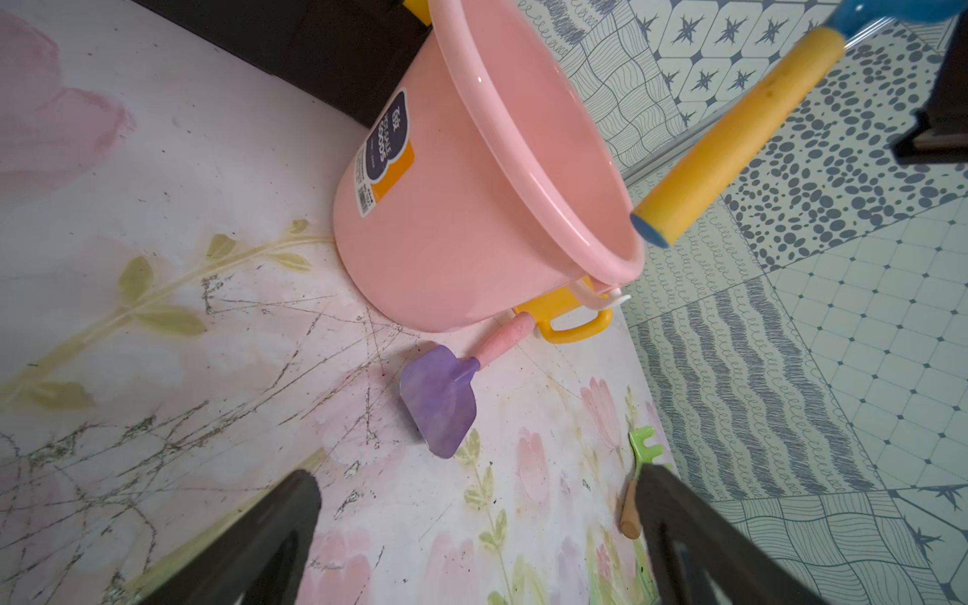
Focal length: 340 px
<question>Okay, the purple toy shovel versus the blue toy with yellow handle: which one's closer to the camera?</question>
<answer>The blue toy with yellow handle</answer>
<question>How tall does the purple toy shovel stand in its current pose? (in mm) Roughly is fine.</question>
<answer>20 millimetres</answer>
